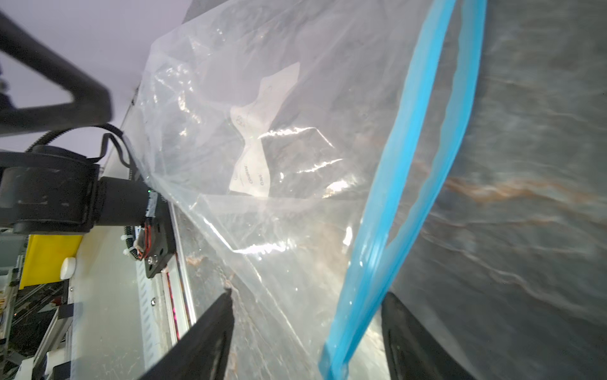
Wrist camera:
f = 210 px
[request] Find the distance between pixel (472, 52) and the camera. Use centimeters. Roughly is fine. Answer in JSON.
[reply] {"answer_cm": 11}
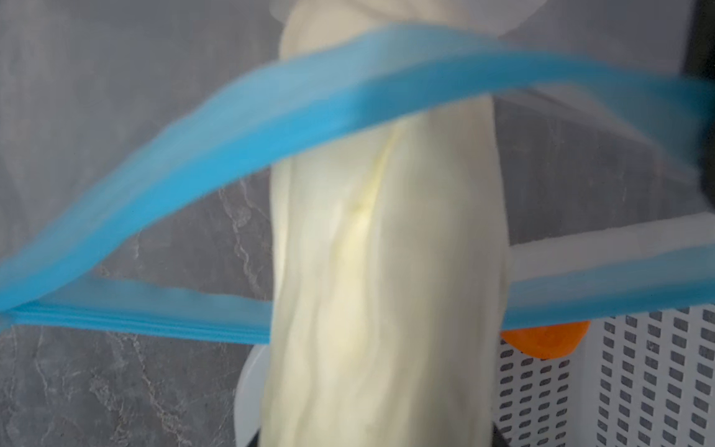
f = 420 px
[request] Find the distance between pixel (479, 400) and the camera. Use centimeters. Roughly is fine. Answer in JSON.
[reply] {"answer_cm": 7}
